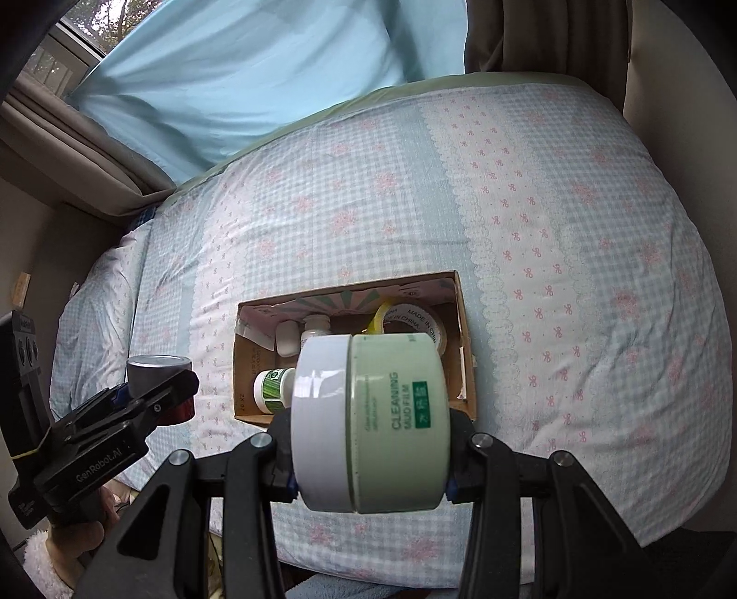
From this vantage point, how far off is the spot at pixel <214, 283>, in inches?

approximately 22.3 inches

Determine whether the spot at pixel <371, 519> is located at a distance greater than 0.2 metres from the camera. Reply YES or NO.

YES

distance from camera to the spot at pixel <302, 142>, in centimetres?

approximately 58.3 centimetres

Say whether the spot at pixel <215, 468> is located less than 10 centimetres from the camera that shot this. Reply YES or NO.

YES

